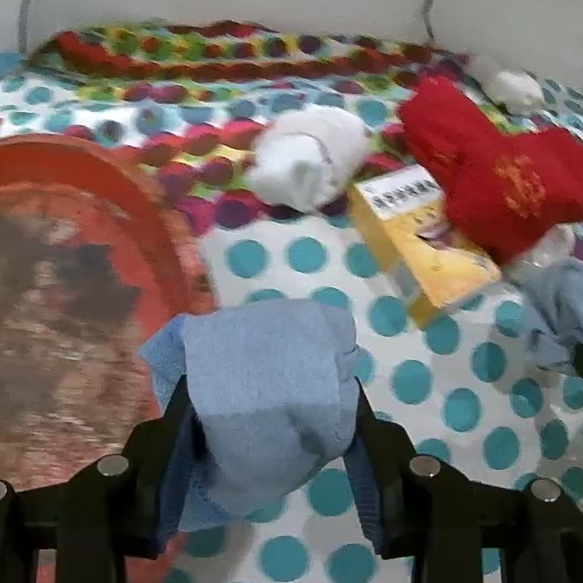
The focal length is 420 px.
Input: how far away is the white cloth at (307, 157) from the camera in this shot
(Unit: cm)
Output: 22.3 cm
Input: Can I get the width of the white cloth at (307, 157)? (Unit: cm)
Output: 5.7 cm
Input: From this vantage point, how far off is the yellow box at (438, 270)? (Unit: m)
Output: 0.207 m
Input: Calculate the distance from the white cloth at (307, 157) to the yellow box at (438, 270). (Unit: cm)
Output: 9.4 cm
